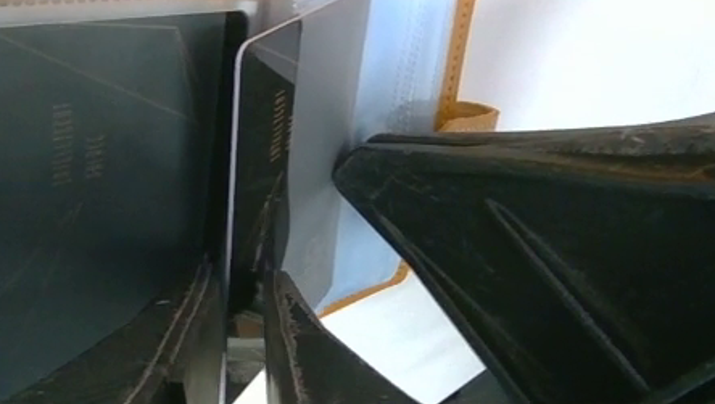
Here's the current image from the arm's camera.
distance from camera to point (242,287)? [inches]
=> 6.0 inches.
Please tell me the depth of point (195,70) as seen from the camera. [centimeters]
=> 12.7 centimeters.
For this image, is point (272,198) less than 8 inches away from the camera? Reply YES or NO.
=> YES.
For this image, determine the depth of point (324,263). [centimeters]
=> 18.5 centimeters.
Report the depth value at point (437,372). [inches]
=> 12.2 inches.
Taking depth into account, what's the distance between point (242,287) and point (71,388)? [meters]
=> 0.075 meters.
